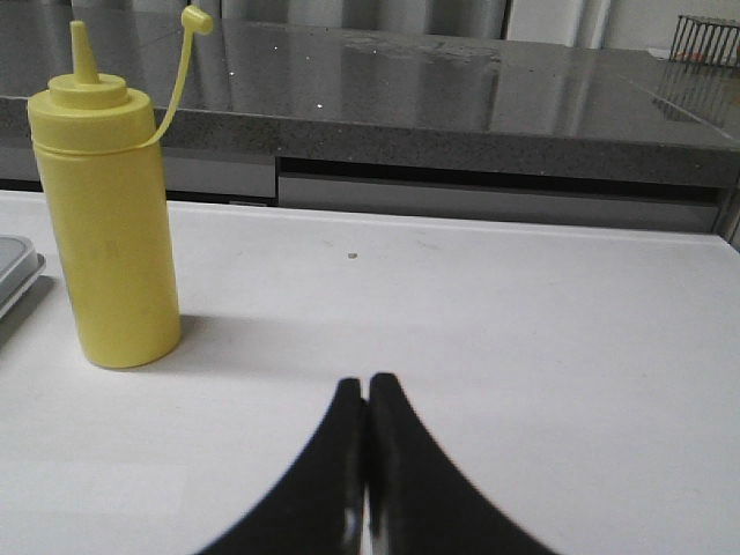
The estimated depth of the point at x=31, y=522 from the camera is 27 cm.
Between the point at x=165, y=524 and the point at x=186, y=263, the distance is 25 cm.
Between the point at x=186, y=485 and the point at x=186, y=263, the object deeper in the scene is the point at x=186, y=263.
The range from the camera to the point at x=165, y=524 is 27 cm.
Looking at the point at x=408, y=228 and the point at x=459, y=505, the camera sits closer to the point at x=459, y=505.
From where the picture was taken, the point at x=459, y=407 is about 36 cm away.
